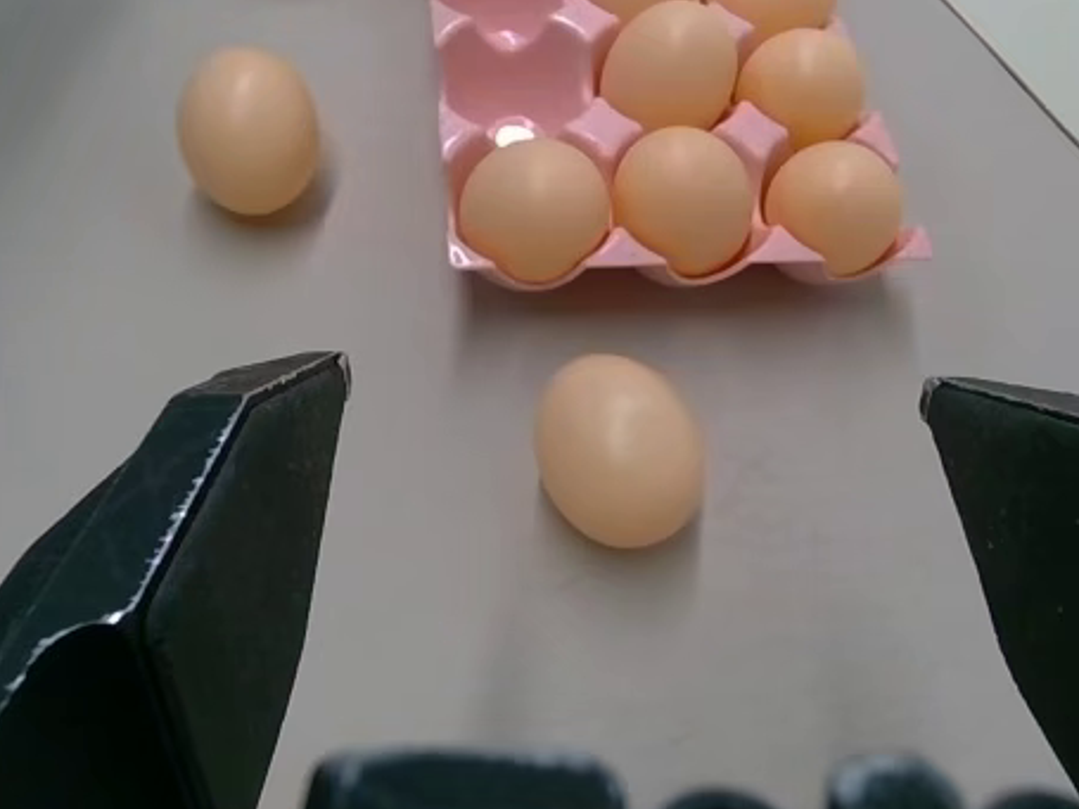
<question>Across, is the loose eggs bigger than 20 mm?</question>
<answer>yes</answer>
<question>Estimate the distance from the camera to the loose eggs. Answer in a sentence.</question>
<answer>That's 209 mm.</answer>
